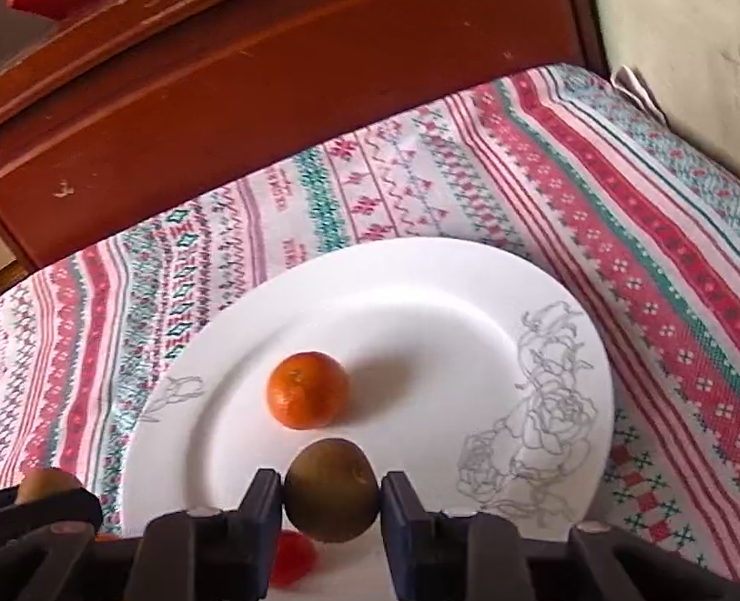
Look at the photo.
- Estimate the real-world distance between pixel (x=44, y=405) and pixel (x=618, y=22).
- 0.442 m
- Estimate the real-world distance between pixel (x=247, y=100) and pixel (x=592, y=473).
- 0.306 m
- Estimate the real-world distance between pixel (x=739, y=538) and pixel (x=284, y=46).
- 0.350 m
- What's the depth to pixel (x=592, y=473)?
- 0.185 m
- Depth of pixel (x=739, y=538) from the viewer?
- 0.160 m
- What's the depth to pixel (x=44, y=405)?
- 0.338 m
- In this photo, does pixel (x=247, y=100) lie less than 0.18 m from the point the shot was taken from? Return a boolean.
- false
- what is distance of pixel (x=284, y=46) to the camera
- 0.361 m
